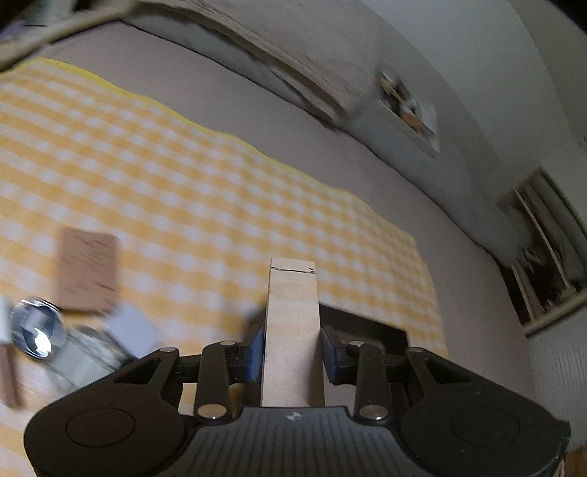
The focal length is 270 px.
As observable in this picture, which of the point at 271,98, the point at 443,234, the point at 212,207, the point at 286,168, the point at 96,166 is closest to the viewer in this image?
the point at 96,166

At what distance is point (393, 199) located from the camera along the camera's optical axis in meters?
0.74

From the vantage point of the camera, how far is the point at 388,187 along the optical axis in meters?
0.76

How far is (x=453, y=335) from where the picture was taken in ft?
1.89

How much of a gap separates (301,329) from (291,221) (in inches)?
11.55

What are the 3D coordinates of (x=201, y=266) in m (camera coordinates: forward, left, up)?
(0.295, 0.101, 0.001)

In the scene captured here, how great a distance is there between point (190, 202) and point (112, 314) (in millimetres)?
180

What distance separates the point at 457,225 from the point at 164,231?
118.3 cm

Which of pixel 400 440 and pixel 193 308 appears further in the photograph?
pixel 193 308

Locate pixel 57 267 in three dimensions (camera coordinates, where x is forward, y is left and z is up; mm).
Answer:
(171, 202, 1)

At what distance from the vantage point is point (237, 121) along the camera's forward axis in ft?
1.58

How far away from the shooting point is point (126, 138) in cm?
29.5

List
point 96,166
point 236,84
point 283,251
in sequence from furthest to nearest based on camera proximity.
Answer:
1. point 236,84
2. point 283,251
3. point 96,166

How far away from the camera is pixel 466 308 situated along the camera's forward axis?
69.9 cm

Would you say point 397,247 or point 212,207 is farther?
point 397,247

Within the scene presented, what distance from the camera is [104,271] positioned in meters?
0.20

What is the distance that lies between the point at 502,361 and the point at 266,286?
0.91m

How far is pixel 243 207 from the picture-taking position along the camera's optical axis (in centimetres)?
37.7

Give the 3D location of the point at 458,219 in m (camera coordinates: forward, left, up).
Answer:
(1.047, -0.737, 0.217)

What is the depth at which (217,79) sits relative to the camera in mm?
526

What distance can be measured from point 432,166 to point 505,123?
0.68 meters

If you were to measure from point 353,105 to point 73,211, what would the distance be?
0.70 metres

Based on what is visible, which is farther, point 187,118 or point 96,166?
point 187,118
